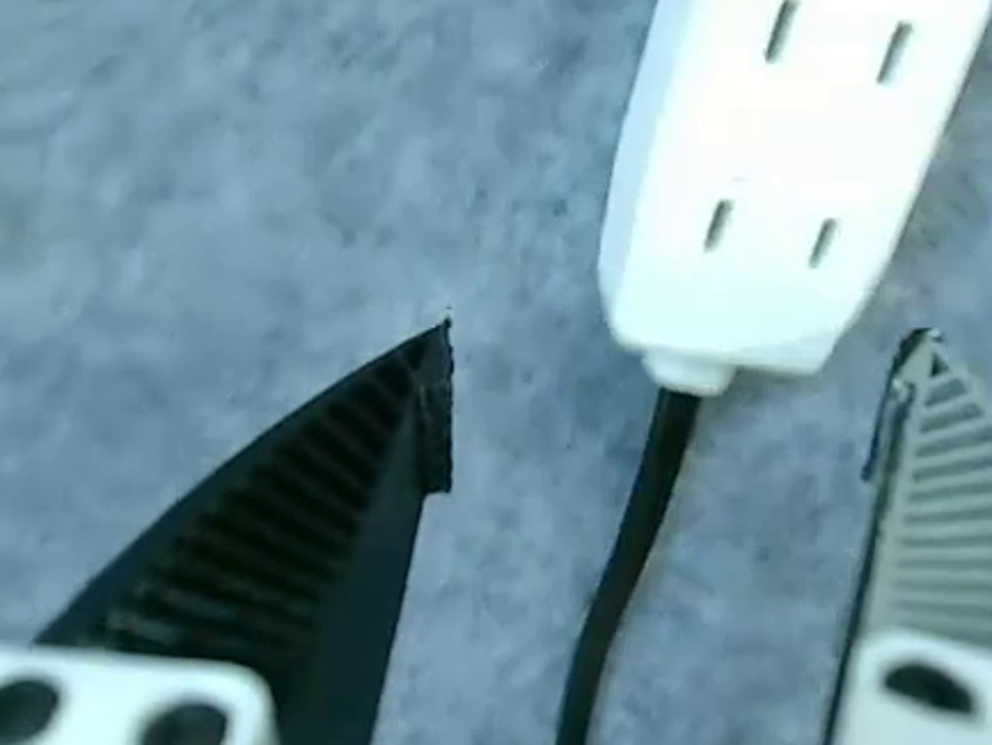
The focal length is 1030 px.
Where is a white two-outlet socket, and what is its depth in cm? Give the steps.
Position in the image: (784, 138)
Endpoints: (624, 117), (915, 198)
Span in the image = √((915 − 624)² + (198 − 117)²) = 302 px
True span ≈ 3.4 cm
Depth = focal length × true span / span in the image = 1030 × 3.4 / 302 = 11.6 cm
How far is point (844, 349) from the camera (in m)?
0.142
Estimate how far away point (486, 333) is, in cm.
14.1
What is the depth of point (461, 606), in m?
0.161
